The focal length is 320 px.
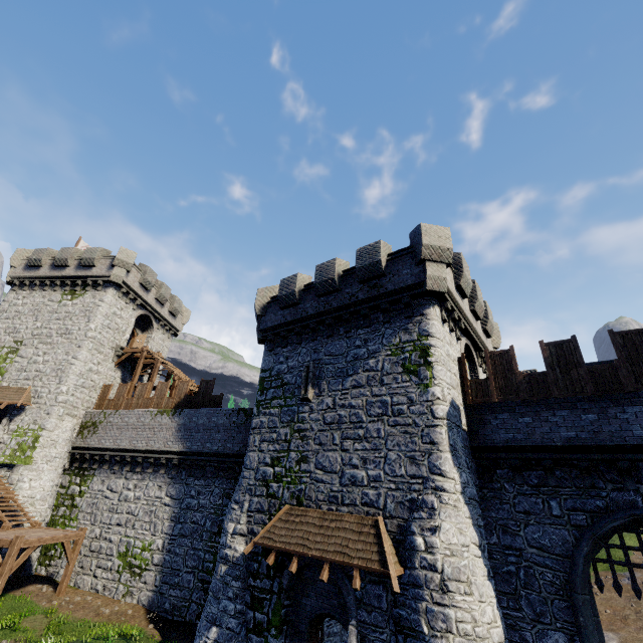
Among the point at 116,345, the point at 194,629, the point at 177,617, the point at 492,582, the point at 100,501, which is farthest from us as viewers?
the point at 116,345

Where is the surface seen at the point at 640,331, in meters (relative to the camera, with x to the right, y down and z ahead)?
(10.74, 0.32, 10.83)

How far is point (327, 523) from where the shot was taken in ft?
37.8

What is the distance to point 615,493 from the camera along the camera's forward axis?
10117 mm

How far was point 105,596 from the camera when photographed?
688 inches

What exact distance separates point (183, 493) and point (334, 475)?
36.8 feet

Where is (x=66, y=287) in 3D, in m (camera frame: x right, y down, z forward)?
(-21.35, -2.82, 26.95)

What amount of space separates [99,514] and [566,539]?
24290 mm

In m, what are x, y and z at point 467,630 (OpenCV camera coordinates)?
(3.77, 7.97, 8.29)

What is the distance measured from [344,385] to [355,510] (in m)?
4.72

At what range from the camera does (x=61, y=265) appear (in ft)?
90.0

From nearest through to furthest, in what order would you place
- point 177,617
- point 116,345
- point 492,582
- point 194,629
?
point 492,582, point 194,629, point 177,617, point 116,345

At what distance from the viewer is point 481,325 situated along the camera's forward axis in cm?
1842

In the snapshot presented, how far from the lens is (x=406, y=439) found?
1143cm

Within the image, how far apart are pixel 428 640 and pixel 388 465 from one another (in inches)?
175

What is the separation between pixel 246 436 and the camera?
60.0 feet

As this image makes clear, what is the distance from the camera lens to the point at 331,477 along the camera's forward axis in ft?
41.1

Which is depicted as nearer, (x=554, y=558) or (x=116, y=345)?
(x=554, y=558)

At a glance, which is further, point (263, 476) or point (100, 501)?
point (100, 501)

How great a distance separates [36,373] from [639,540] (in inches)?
1357

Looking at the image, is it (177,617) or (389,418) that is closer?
(389,418)

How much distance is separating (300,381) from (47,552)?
2042 cm

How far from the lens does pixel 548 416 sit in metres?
11.6
